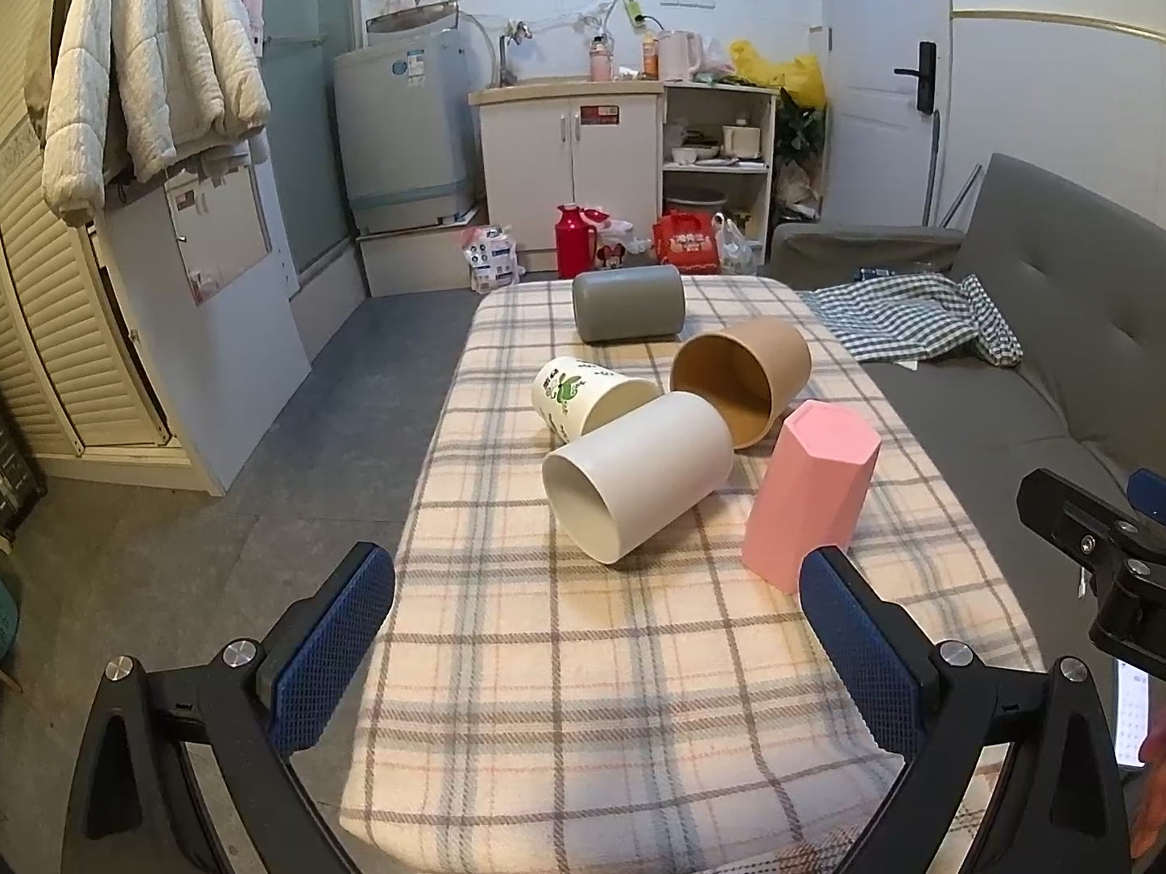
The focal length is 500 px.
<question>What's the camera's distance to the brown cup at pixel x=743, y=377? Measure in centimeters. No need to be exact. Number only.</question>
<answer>40</answer>
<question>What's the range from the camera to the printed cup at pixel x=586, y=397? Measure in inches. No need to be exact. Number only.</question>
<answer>12</answer>
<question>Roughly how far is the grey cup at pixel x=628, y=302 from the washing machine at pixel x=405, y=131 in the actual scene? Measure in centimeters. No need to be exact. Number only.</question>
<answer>168</answer>
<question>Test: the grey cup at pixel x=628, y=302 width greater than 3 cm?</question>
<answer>Yes.</answer>
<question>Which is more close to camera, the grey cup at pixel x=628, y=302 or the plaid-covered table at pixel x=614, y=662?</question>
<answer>plaid-covered table</answer>
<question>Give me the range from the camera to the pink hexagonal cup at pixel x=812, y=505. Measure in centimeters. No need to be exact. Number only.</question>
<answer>23</answer>
